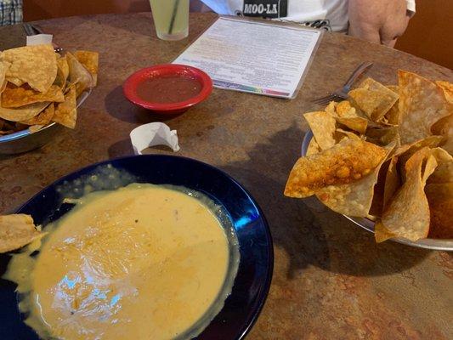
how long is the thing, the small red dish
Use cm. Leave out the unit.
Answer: 11.9
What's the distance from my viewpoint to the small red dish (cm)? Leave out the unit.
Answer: 83.3
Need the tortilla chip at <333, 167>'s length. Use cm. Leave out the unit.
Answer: 10.2
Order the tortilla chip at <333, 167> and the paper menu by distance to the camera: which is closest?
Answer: tortilla chip
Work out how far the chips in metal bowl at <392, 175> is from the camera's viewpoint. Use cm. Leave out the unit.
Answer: 60.2
